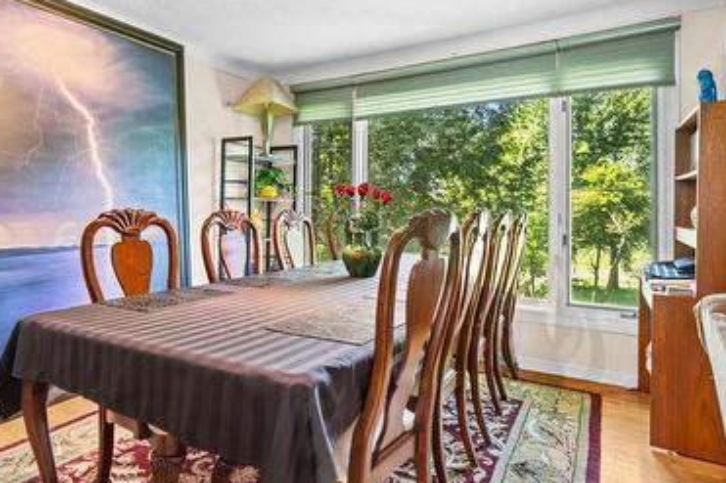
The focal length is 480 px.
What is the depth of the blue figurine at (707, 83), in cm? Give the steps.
Edges: (705, 68), (708, 102)
Physical span ≈ 17.2 cm
Span in pixels = √((708 - 705)² + (102 - 68)²) = 34 px
Distance = focal length × physical span / span in pixels = 480 × 17.2 / 34 = 242.8 cm
